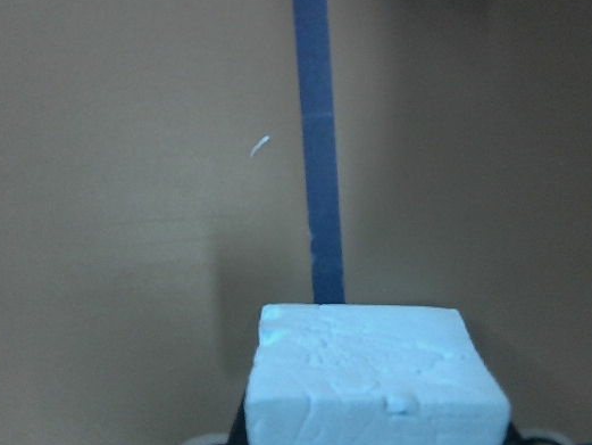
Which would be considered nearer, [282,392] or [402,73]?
[282,392]

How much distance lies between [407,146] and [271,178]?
0.04 meters

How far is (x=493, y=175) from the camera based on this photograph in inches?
6.52

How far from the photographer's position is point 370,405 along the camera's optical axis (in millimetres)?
113

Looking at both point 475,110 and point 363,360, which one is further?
point 475,110

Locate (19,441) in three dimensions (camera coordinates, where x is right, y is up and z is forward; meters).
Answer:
(-0.094, -0.074, 0.185)

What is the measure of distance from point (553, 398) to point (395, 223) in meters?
0.08

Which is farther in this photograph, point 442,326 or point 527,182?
point 527,182

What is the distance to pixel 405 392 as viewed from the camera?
0.377 feet

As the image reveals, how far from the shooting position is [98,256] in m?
0.17

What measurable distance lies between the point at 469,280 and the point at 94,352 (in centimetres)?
12.6

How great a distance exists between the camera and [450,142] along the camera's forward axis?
16.4 centimetres

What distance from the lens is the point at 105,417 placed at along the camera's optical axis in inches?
7.20

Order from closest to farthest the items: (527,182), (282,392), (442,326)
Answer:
(282,392)
(442,326)
(527,182)

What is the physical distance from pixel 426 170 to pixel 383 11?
50 millimetres

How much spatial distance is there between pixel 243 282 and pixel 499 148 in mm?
93

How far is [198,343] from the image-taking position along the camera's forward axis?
177 mm

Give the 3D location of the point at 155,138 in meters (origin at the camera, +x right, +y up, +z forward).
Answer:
(-0.043, 0.026, 0.165)

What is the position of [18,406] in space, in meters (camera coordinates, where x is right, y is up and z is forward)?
(-0.093, -0.062, 0.182)

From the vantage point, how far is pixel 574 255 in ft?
0.56

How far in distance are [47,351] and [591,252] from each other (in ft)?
0.60

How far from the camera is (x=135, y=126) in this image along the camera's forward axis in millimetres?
164

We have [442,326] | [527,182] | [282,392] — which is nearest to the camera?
[282,392]
